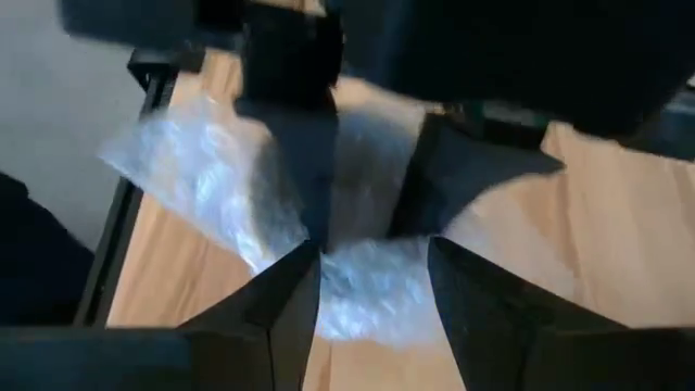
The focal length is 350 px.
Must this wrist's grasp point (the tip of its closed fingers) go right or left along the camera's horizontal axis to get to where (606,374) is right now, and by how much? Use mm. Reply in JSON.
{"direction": "right", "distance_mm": 23}

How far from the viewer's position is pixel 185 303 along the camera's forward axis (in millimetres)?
219

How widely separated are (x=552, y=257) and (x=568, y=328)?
213 mm

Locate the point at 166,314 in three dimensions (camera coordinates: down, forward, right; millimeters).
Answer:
(72, 216, -112)

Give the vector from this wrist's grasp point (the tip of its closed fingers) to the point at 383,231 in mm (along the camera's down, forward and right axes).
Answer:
(-5, 27, 3)

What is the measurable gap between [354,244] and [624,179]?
0.826ft

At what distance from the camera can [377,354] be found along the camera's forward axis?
21.3cm

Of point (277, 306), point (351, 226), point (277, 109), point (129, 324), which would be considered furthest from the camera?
point (129, 324)

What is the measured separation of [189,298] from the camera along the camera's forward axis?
0.220 meters

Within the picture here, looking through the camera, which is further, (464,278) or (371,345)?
(371,345)

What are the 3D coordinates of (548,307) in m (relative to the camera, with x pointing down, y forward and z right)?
(0.020, 0.064, 0.037)

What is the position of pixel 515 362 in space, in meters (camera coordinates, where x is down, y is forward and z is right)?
(0.030, 0.064, 0.030)

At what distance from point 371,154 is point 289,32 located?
5.2cm

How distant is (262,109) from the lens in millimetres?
93

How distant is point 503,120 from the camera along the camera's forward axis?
4.23 inches

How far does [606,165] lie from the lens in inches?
10.71

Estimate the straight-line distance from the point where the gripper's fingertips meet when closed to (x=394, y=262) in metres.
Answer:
0.025

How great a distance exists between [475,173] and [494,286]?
5.3 centimetres

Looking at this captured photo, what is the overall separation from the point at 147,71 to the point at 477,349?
0.318m

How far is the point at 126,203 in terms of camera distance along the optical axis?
9.64 inches

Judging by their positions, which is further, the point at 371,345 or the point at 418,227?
the point at 371,345

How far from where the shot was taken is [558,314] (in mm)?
62

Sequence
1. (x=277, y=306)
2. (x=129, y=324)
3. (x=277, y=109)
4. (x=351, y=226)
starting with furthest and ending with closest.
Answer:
(x=129, y=324) > (x=351, y=226) > (x=277, y=109) > (x=277, y=306)

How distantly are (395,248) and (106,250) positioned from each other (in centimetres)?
20.1

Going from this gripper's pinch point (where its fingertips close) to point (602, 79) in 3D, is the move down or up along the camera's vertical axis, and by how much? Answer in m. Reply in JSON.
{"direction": "up", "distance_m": 0.037}

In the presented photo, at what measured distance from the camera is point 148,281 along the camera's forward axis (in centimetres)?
22.3

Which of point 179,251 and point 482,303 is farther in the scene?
point 179,251
